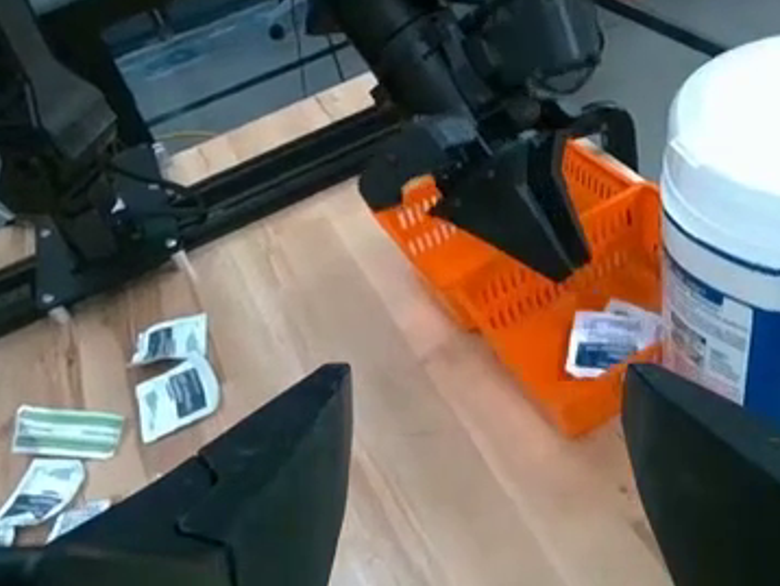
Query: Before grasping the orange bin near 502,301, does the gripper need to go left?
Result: nope
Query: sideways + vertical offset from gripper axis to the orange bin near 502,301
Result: right by 3.5 cm, down by 12.3 cm
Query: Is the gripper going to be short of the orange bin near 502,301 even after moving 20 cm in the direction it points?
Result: yep
